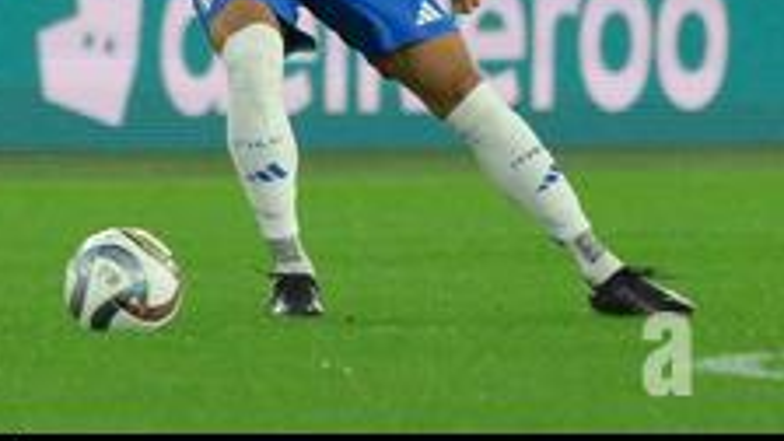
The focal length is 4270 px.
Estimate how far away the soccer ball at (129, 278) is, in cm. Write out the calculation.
Edge pixels: (63, 278), (183, 279)
Physical size ≈ 32.6 cm
Size in pixels = √((183 − 63)² + (279 − 278)²) = 120 px
Depth = focal length × physical size / size in pixels = 4270 × 32.6 / 120 = 1160.0 cm
